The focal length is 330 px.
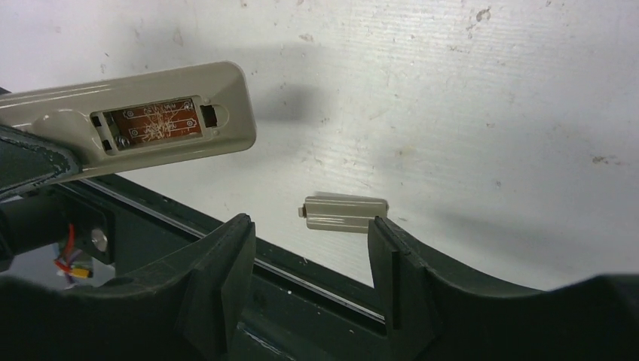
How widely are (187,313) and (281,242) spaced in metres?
0.19

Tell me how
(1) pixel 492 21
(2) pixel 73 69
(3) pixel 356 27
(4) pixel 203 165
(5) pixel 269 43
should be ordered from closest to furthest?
(1) pixel 492 21
(3) pixel 356 27
(5) pixel 269 43
(4) pixel 203 165
(2) pixel 73 69

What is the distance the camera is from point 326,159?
0.22 m

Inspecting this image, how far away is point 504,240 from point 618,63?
0.321ft

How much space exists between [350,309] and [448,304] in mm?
202

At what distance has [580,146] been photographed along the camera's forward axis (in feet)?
0.51

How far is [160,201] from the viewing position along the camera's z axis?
0.33 metres

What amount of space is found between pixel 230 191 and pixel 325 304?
4.75 inches

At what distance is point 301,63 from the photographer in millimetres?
218

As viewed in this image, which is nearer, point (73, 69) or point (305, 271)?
point (305, 271)

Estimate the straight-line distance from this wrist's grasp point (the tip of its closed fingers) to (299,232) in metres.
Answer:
0.10

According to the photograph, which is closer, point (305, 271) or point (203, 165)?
point (305, 271)

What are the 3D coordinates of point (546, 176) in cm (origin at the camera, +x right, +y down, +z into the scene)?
(11.7, -0.2, 16.5)

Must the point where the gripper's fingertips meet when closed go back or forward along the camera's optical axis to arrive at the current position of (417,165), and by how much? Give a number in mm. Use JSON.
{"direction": "forward", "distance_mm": 46}

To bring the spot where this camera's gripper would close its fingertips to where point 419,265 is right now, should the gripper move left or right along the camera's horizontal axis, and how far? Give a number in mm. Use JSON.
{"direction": "right", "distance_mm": 30}

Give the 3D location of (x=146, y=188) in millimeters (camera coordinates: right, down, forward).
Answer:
(-174, 9, 333)

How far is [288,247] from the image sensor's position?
0.843 ft

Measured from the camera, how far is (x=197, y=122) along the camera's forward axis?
17.2 cm

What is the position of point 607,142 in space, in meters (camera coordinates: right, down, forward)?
(0.136, -0.018, 0.151)

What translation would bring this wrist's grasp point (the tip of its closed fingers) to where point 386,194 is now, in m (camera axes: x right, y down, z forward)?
(0.047, -0.009, 0.060)

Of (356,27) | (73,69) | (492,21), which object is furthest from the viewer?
(73,69)

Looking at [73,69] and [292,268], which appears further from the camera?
[73,69]

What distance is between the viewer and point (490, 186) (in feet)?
0.59

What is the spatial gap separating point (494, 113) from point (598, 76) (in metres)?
0.04

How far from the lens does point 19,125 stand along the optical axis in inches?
6.24

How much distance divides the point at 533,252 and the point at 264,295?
0.20 metres

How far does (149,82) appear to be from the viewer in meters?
0.16
